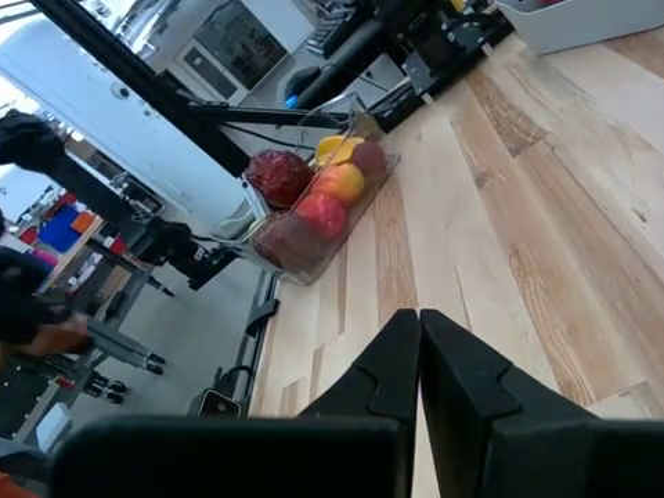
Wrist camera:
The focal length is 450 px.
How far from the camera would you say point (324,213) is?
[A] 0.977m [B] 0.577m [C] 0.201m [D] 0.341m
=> B
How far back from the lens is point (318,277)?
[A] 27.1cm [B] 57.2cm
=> B
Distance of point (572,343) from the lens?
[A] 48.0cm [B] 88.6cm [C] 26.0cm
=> C
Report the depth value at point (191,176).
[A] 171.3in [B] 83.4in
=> A
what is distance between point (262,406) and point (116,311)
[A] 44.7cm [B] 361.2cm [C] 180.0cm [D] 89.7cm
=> B
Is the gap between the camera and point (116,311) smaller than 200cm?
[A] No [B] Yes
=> A
